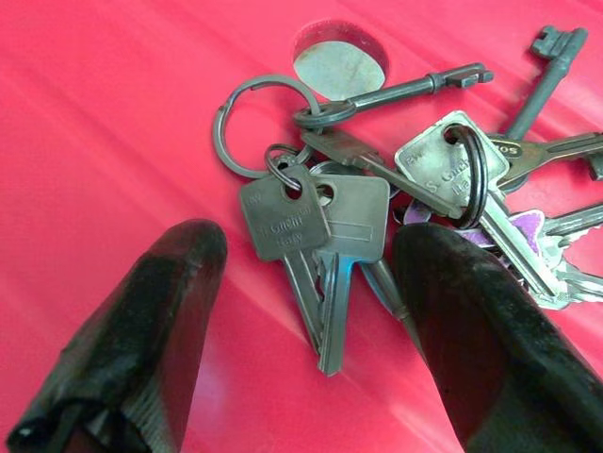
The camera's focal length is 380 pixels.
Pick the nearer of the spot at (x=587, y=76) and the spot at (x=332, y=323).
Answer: spot at (x=332, y=323)
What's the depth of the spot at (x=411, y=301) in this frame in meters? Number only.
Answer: 0.10
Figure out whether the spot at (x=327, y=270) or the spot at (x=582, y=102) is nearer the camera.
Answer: spot at (x=327, y=270)
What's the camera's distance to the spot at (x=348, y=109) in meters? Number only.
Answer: 0.11
